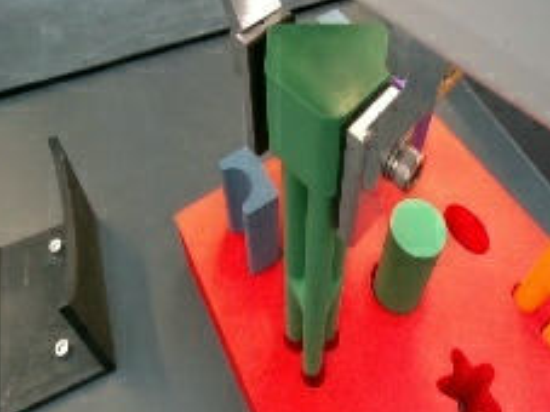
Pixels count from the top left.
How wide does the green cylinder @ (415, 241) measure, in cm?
Roughly 3 centimeters

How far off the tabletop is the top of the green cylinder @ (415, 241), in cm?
Roughly 10 centimeters

